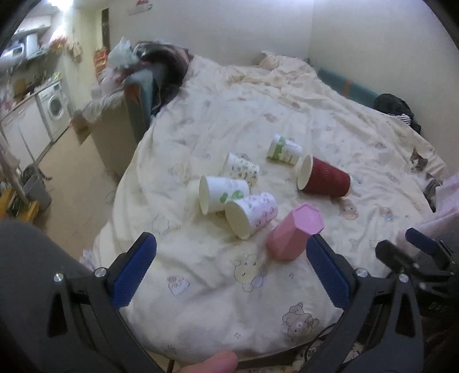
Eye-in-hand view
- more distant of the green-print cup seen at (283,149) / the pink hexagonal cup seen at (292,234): The green-print cup
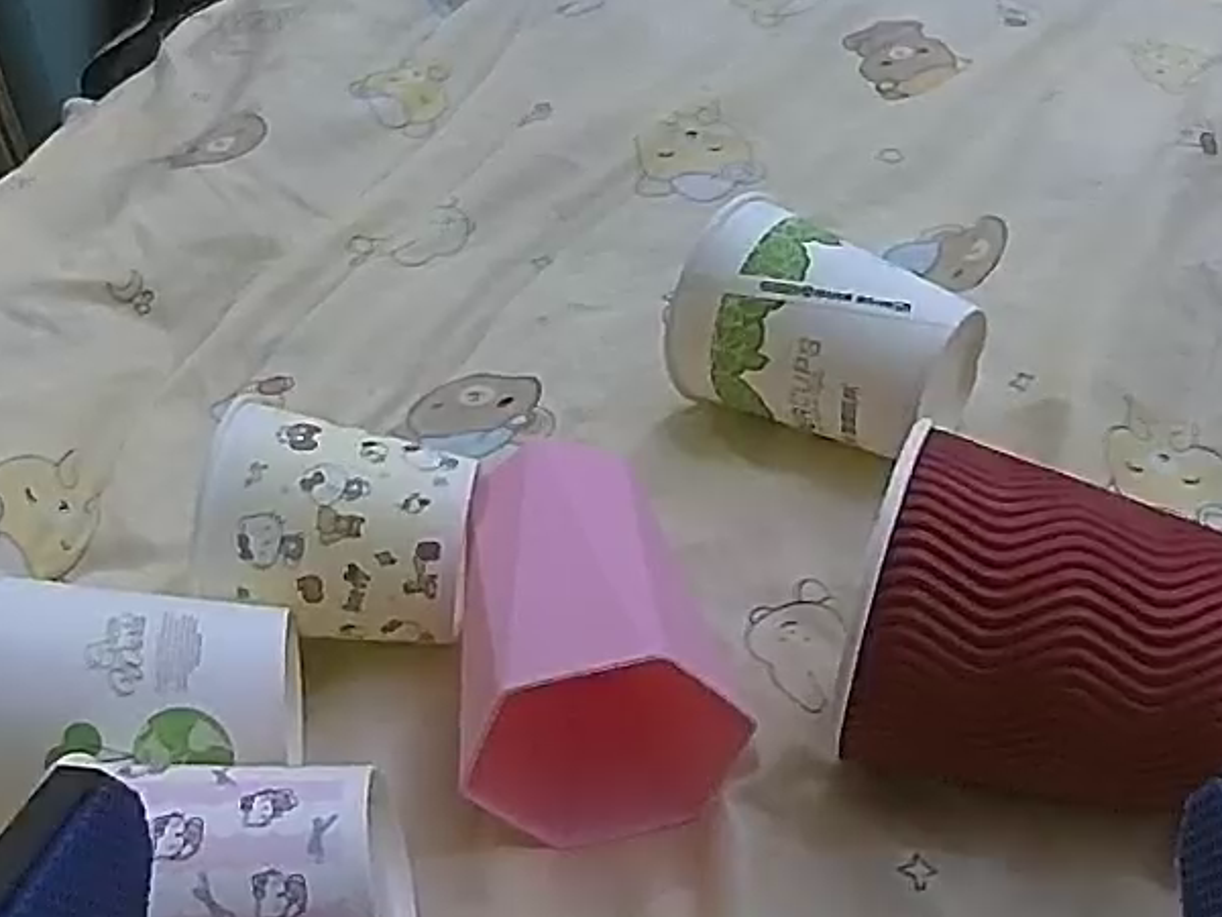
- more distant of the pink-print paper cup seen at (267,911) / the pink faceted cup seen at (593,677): The pink faceted cup
